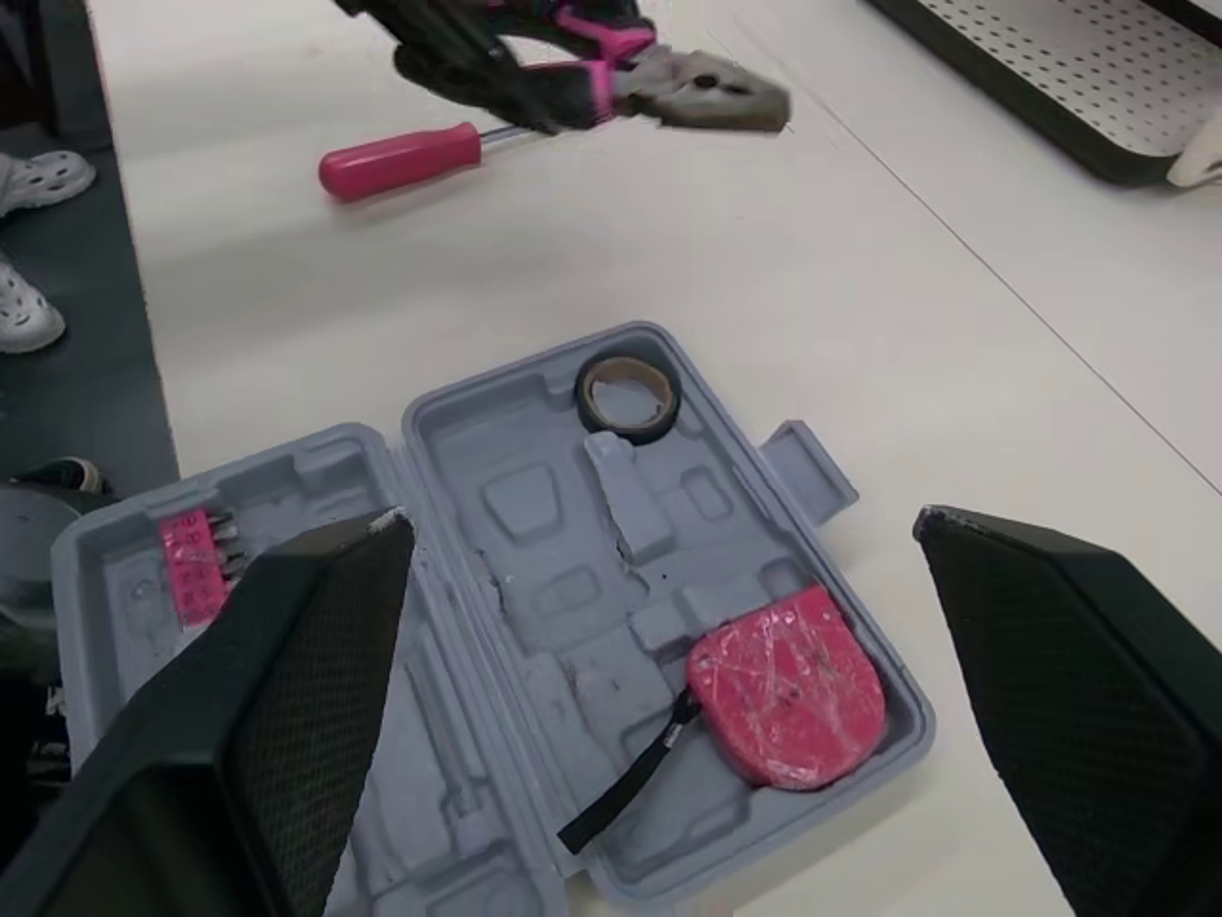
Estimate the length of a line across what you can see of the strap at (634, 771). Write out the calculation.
True size ≈ 6.0 cm
Edge pixels: (567, 849), (695, 702)
Size in pixels = √((695 − 567)² + (849 − 702)²) = 195 px
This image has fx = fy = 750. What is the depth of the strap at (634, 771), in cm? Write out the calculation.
Distance from the camera = focal length × true size ÷ size in pixels = 750 × 6.0 ÷ 195 = 23.1 cm
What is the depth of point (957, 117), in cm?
45.5
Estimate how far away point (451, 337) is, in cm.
34.5
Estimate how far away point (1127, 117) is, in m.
0.43
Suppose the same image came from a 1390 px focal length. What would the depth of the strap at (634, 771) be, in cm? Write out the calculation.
Distance from the camera = focal length × true size ÷ size in pixels = 1390 × 6.0 ÷ 195 = 42.8 cm
